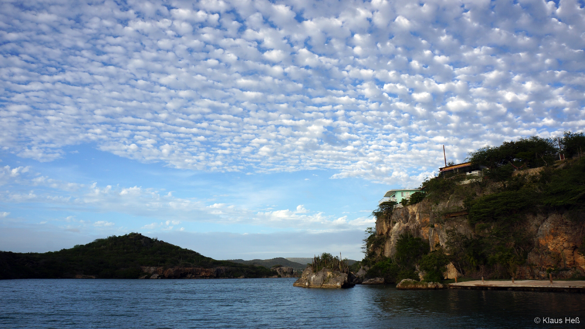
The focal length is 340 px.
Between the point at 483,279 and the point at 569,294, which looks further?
the point at 483,279

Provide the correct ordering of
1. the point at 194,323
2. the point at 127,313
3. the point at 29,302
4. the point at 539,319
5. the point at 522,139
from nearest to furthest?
1. the point at 539,319
2. the point at 194,323
3. the point at 127,313
4. the point at 29,302
5. the point at 522,139

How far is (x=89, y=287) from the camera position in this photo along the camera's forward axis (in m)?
69.6

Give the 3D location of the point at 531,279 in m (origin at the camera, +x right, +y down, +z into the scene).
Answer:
(30.54, 14.71, 43.12)

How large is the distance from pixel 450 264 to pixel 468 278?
3283 mm

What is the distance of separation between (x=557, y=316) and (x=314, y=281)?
170ft

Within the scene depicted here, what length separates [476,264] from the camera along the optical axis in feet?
170

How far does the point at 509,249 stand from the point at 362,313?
30602 mm

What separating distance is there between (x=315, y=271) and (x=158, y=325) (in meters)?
50.5

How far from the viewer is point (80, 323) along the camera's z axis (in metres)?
25.2

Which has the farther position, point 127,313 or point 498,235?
point 498,235

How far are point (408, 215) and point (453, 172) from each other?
41.9 feet

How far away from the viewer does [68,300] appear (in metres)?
41.9

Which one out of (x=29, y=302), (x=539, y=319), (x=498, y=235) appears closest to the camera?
(x=539, y=319)

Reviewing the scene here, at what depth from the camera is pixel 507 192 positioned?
48188 millimetres

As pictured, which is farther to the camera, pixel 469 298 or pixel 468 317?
pixel 469 298

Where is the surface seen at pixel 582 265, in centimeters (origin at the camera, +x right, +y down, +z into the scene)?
(3399, 1184, 3953)

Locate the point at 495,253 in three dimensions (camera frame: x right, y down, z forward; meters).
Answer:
(28.72, 12.64, 47.72)

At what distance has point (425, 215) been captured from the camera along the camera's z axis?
66688 millimetres

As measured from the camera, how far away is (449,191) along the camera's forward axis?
200 ft

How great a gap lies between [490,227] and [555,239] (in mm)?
8722

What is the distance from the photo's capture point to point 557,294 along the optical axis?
31.1 m

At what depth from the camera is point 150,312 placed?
31672 millimetres
